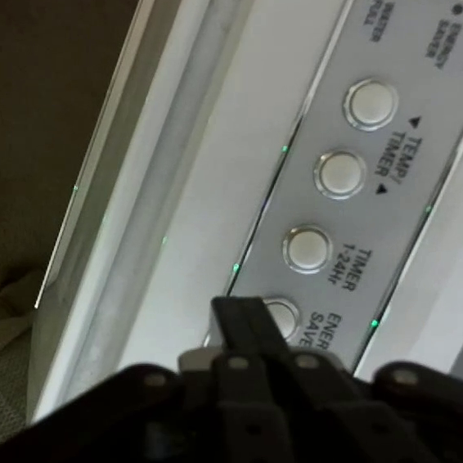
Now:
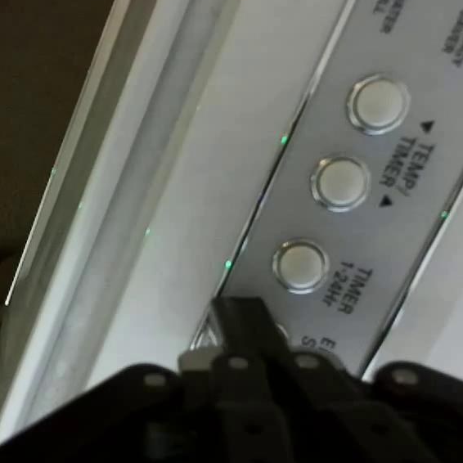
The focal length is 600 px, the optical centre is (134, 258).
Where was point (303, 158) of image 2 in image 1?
[305, 154]
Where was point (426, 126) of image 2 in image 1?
[414, 121]
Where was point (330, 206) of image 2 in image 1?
[331, 195]
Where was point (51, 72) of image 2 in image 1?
[67, 92]
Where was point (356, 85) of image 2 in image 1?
[351, 88]
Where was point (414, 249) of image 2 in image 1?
[408, 230]
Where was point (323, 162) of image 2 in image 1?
[324, 157]
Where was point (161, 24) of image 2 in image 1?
[178, 41]
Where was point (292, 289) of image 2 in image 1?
[300, 270]
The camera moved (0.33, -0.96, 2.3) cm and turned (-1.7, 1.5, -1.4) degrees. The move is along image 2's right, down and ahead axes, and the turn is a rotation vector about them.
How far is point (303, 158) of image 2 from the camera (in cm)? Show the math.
Same point in image 1: (305, 154)
Lens distortion: small
With the camera's turn undone = (305, 154) rotated by (1.7, -1.5, 1.4) degrees = (292, 140)
Disparity in y = 140 - 158 = -18 px
Pixels from centre = 140 - 258 = -118 px
Depth = (focal length · move down - pixels from centre · move ahead) / disparity = (600 · (-0.96) - (-118) · 2.3) / (-18) = (-576 - (-271.4)) / (-18) = -304.6 / (-18) = 16.9 cm
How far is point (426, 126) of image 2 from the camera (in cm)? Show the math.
Same point in image 1: (414, 121)
Lens distortion: small
With the camera's turn undone = (414, 121) rotated by (1.7, -1.5, 1.4) degrees = (400, 111)
Disparity in x = 400 - 426 = -26 px
Pixels from centre = 400 - 134 = 266 px
Depth = (focal length · move right - pixels from centre · move ahead) / disparity = (600 · 0.33 - 266 · 2.3) / (-26) = (198 - 611.8) / (-26) = -413.8 / (-26) = 15.9 cm
